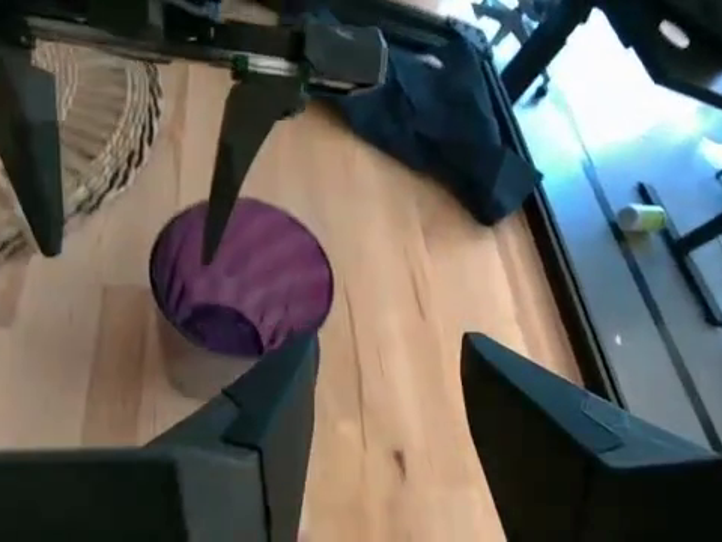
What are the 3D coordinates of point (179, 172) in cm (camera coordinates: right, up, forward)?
(-14.4, 7.8, 38.3)

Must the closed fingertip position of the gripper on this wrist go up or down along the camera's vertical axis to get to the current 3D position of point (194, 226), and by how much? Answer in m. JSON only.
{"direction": "up", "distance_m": 0.041}

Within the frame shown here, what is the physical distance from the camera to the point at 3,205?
31.1 cm

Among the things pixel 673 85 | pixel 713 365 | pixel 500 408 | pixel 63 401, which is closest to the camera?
pixel 500 408

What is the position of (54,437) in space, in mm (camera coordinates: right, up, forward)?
(-169, -92, 263)

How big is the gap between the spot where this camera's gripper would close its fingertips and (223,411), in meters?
0.05

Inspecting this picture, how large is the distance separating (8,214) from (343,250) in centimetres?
23.8

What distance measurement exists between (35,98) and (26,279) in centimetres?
17.5

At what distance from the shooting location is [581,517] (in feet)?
0.20

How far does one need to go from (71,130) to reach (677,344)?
7.101 feet

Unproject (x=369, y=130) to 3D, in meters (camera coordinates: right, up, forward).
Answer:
(0.008, 0.140, 0.484)

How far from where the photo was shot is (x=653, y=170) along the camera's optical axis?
255.9 centimetres

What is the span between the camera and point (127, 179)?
356 mm

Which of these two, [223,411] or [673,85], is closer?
[223,411]

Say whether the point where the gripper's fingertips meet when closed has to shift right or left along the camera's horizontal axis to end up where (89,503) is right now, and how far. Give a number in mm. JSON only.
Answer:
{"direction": "left", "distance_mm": 29}

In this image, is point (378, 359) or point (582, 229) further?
point (582, 229)

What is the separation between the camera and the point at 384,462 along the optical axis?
33.5 cm

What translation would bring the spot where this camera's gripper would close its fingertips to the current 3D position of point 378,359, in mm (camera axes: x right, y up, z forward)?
(4, -49, 264)

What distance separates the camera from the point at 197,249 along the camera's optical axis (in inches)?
10.23

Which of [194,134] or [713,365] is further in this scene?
[713,365]

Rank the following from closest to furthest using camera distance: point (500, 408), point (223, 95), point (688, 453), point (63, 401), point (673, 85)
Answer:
point (688, 453) < point (500, 408) < point (63, 401) < point (223, 95) < point (673, 85)

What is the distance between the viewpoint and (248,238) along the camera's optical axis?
0.27 meters

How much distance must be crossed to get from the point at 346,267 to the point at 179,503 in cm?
36.7

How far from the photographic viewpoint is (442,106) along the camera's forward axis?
512mm

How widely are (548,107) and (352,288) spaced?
7.891ft

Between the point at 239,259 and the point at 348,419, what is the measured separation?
0.454 ft

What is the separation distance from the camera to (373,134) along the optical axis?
1.594 feet
